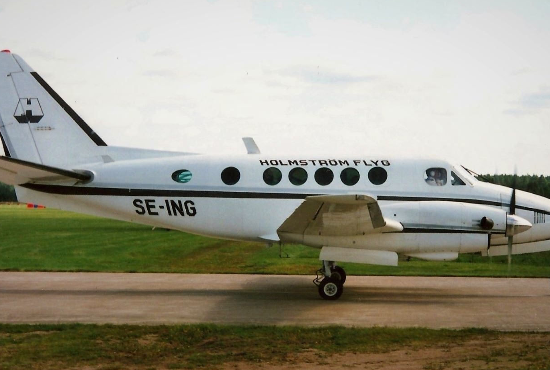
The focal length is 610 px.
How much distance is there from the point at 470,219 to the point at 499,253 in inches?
52.9

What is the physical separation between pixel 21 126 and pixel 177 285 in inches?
216

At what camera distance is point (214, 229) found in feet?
47.6

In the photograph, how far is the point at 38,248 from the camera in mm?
26730

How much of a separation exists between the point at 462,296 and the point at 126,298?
763 centimetres

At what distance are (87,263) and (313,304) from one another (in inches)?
472

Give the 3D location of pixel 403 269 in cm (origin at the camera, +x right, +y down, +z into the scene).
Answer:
(423, 278, 2008)

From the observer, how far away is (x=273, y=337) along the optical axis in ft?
32.1

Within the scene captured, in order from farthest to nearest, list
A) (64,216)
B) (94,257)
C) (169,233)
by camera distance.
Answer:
(64,216)
(169,233)
(94,257)

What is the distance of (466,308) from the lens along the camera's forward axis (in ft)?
40.9

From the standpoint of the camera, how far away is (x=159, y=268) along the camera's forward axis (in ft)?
71.3

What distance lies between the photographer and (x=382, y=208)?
45.2 feet

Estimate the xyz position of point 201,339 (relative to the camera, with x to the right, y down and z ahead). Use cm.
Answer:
(-115, 243, 961)

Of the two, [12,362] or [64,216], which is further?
[64,216]

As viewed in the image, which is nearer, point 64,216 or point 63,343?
point 63,343

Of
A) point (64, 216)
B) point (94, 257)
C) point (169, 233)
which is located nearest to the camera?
point (94, 257)

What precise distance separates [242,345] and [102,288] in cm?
682

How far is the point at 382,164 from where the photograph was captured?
14.3 meters

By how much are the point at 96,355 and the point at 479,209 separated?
8600 millimetres

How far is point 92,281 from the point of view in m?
16.2

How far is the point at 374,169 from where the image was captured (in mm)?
14236

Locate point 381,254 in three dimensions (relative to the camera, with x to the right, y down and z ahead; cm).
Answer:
(233, 152, 1334)

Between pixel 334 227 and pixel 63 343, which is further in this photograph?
pixel 334 227
